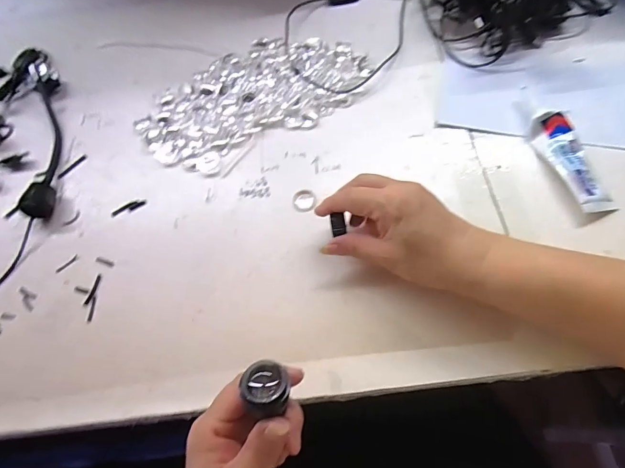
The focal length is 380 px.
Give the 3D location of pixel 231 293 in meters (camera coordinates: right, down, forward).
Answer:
(-0.070, 0.051, 0.336)

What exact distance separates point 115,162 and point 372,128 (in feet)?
0.919

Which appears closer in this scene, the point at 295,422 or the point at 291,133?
the point at 295,422

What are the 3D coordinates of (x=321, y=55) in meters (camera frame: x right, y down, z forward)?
(0.011, -0.207, 0.436)

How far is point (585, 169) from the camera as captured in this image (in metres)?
0.339

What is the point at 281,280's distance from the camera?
13.19 inches

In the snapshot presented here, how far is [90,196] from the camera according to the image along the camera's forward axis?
0.401 meters

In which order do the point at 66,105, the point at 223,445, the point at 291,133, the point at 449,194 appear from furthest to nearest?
the point at 66,105
the point at 291,133
the point at 449,194
the point at 223,445

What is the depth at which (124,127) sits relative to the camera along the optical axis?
0.446m

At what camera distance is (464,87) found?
0.412m

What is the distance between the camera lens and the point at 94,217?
389mm

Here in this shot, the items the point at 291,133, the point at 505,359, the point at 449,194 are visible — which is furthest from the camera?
the point at 291,133

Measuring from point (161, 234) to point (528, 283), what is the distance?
31.4 centimetres

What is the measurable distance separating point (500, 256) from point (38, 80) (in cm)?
54.4

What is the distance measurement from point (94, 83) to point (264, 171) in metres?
0.267

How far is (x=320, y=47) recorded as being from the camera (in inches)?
17.48

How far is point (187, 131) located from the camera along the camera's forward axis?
416 mm

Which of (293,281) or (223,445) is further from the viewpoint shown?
(293,281)

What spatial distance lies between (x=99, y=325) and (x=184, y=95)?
0.871 feet

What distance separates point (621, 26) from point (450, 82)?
0.219m

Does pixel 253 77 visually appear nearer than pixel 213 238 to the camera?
No

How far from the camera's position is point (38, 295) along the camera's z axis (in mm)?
359

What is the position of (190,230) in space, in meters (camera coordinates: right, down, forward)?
(-0.117, -0.004, 0.372)
